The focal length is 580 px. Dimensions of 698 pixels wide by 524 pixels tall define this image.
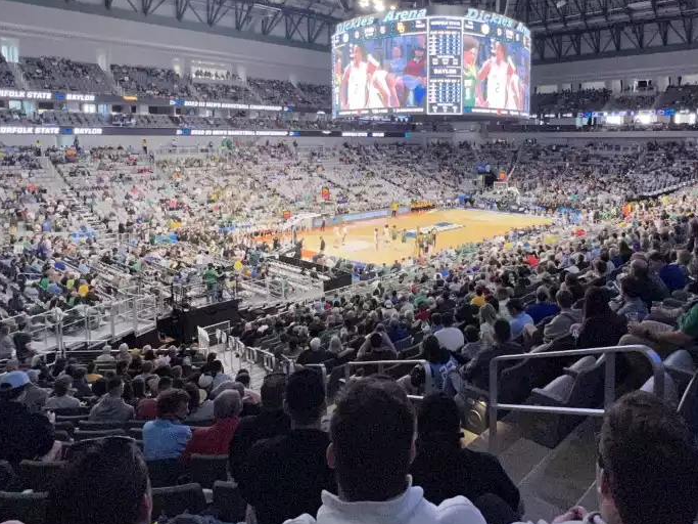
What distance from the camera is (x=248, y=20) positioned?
49.7m

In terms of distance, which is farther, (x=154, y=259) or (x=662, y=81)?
(x=662, y=81)

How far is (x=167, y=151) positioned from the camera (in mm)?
45603

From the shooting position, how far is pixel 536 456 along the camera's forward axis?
4.72 meters

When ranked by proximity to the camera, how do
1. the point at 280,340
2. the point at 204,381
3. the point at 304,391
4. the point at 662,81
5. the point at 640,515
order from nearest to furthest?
the point at 640,515, the point at 304,391, the point at 204,381, the point at 280,340, the point at 662,81

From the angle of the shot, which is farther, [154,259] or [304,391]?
[154,259]

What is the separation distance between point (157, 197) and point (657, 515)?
38.8 metres

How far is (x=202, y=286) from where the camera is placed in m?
19.6

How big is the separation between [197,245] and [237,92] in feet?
86.0

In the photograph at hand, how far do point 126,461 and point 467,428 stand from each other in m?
4.28

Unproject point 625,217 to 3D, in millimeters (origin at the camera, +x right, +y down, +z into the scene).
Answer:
(12107, -1966, 23879)

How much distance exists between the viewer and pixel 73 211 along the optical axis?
32.4 m

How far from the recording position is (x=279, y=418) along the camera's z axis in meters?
3.60

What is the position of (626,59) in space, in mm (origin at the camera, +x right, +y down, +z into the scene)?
(27817, -20149, 52571)

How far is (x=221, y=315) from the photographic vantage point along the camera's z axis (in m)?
16.4

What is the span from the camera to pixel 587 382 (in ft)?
15.6

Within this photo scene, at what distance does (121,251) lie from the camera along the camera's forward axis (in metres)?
23.9

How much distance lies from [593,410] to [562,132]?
58941 mm

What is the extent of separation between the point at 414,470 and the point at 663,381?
1.74 m

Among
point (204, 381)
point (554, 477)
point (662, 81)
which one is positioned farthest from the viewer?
point (662, 81)

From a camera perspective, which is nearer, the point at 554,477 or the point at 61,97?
the point at 554,477

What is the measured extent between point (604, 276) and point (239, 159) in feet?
136

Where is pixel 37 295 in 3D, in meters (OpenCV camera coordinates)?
(-8.28, 0.72, 16.94)
